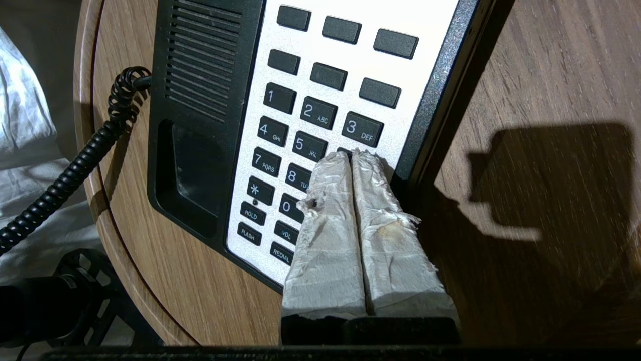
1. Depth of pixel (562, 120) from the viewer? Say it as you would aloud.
Thirteen centimetres
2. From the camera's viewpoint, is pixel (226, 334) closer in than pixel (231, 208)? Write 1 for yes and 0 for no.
0
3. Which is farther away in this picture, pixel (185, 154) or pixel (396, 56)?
Pixel (185, 154)
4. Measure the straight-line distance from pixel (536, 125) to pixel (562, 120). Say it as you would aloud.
One centimetre
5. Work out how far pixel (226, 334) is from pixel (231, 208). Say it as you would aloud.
Twelve centimetres
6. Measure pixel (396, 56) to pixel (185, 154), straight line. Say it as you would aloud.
Fourteen centimetres
